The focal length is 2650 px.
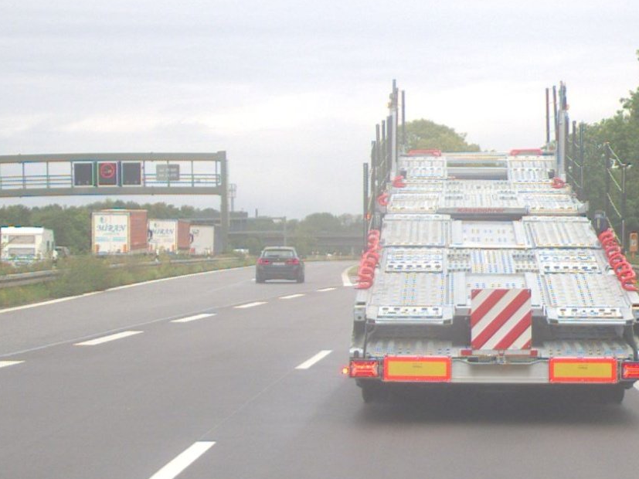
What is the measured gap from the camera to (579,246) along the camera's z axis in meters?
26.1

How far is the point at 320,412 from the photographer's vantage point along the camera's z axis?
69.6 ft

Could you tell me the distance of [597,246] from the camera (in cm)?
2604

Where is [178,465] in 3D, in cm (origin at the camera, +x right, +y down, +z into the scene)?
(-93, 147, 1742)

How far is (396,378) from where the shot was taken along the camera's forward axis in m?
21.2

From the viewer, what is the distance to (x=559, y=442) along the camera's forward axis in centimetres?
2104

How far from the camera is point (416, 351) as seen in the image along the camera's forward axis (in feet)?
70.0

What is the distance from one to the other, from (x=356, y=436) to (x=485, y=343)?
1531 mm

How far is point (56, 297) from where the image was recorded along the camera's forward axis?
64.7 metres

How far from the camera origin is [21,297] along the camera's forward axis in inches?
2426

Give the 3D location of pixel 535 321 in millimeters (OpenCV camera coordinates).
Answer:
(1709, 650, 20969)

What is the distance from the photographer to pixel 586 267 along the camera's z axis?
2469cm

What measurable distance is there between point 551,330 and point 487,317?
0.55 metres

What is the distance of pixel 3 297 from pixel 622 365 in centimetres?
3837

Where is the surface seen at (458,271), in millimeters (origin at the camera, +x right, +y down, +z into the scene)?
(1286, 292, 24433)

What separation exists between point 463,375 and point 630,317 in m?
1.44
